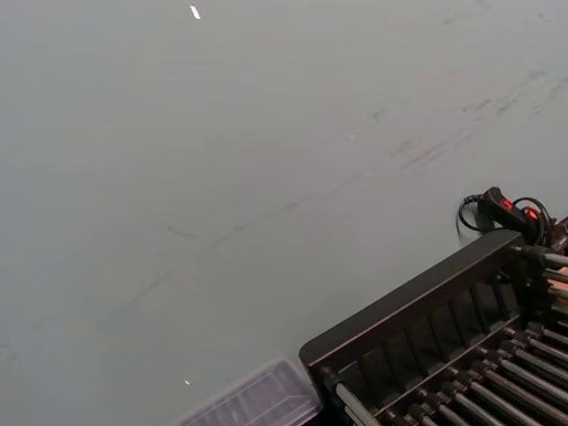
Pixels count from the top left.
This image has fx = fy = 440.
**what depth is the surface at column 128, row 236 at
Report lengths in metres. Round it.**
0.40 m or so.

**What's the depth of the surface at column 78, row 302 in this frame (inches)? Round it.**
Estimated at 16 in.

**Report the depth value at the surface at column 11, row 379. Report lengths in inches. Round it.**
Somewhere near 16 in.

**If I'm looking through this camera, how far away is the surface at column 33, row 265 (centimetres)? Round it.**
Roughly 38 cm from the viewpoint.

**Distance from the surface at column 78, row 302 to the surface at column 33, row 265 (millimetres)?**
Looks like 49 mm.

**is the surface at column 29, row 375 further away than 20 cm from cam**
yep

